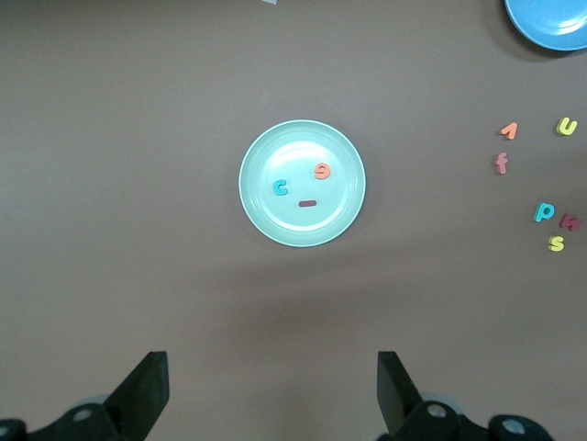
Could you tell me the width of the green plate at (303, 172)?
A: 20 cm
B: 10 cm
A: 20 cm
What's the depth to the green plate at (303, 172)?
A: 28 cm
B: 57 cm
C: 7 cm
D: 14 cm
B: 57 cm
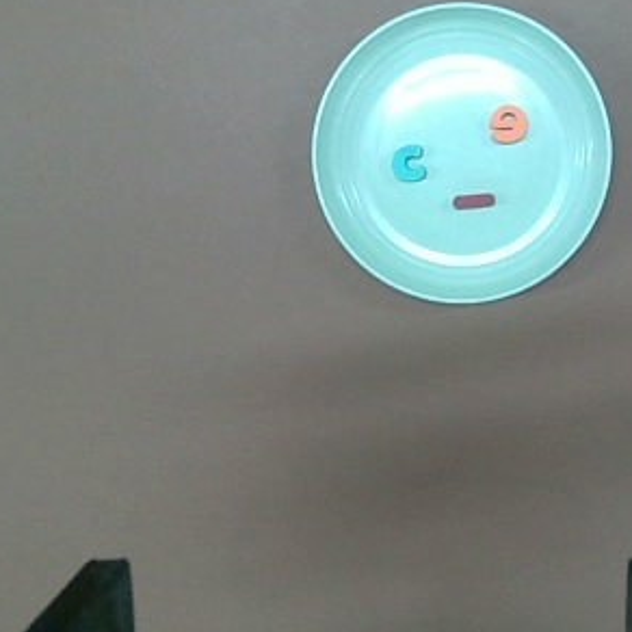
What's the depth to the green plate at (459, 130)?
A: 83 cm
B: 57 cm
C: 121 cm
D: 39 cm
B: 57 cm
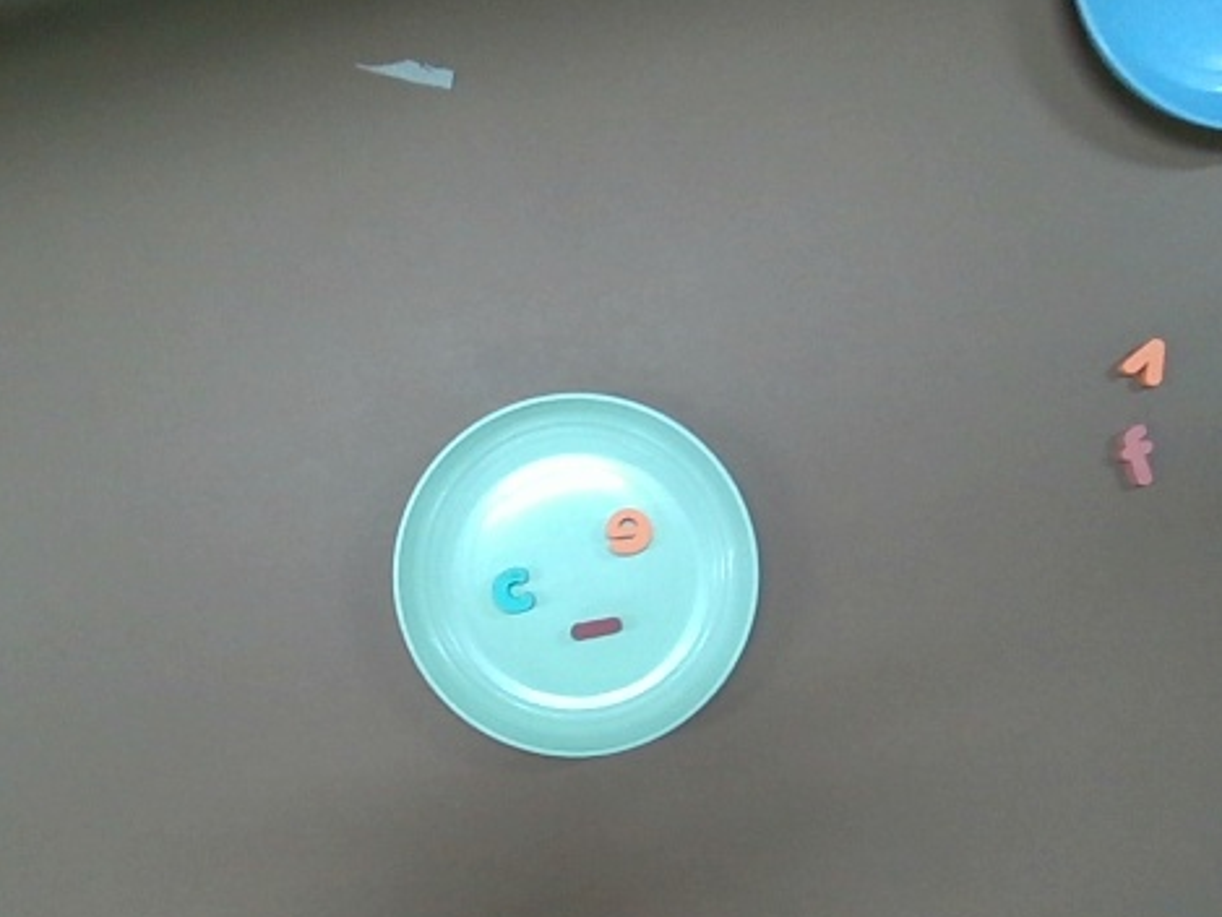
What's the depth to the green plate at (577, 553)?
A: 84 cm
B: 57 cm
C: 126 cm
B: 57 cm
